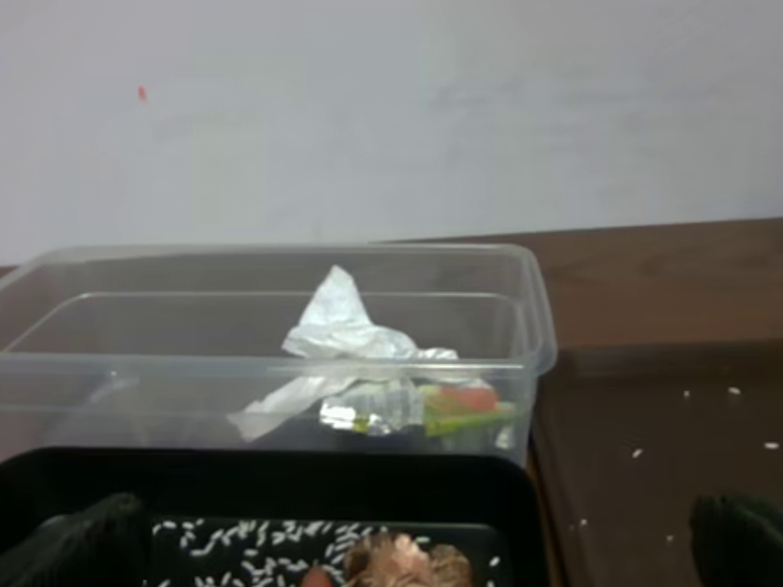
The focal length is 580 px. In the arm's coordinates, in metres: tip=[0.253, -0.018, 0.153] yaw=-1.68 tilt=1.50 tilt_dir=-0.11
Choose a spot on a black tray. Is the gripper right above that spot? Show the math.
Black tray: at (460, 501)
Where the gripper would land: below the picture
Gap right in the picture ≈ 0.018 m
Gap up in the picture ≈ 0.138 m
Picture right, in the arm's axes = (cos(yaw), sin(yaw)) = (cos(-1.68), sin(-1.68)) = (-0.109, -0.994)
Picture up, in the arm's axes = (-sin(yaw), cos(yaw)) = (0.994, -0.109)
Move = gap right * picture right + gap up * picture up = 0.018 * (-0.109, -0.994) + 0.138 * (0.994, -0.109) = (0.135, -0.033) m
New position = tip + move = (0.253, -0.018) + (0.135, -0.033) = (0.388, -0.051) m
Length of the move = sqrt(0.135^2 + (-0.033)^2) = 0.139 m
Lined up (within 0.02 m)? 0.139 >= 0.02, so no
